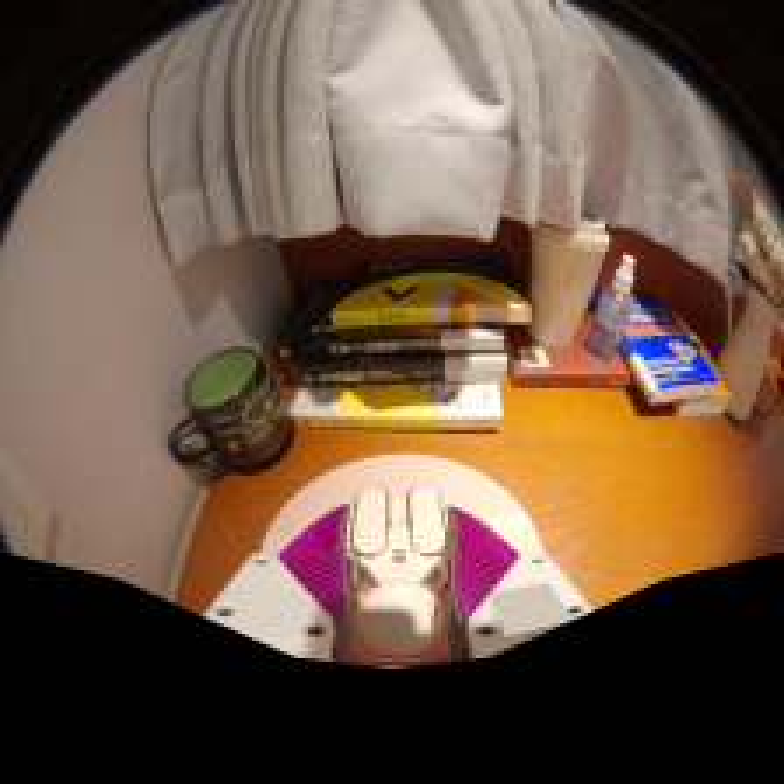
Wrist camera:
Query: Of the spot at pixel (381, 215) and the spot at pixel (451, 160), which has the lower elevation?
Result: the spot at pixel (381, 215)
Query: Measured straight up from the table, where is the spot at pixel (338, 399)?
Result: 0.022 metres
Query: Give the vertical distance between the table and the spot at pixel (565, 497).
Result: 0.000 metres
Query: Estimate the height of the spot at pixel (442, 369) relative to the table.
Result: 0.047 metres
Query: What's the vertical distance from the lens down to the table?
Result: 0.242 metres
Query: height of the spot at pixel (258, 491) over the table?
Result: 0.000 metres
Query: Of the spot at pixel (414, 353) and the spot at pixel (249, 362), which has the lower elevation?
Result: the spot at pixel (414, 353)
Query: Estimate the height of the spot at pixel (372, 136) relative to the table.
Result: 0.254 metres
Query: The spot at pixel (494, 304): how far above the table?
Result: 0.094 metres
